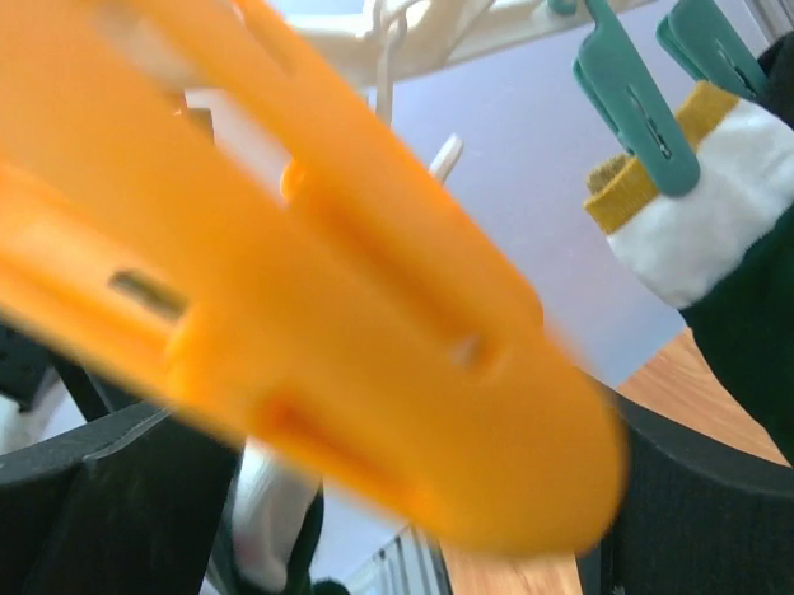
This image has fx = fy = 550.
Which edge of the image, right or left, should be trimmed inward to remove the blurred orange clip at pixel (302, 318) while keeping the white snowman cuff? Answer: Left.
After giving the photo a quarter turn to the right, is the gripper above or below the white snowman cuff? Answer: Above.
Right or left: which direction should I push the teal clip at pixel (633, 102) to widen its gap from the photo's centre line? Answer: Right.
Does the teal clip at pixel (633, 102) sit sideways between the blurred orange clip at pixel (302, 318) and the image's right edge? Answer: Yes.
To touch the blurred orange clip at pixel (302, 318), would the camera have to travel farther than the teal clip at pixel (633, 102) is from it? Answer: No.
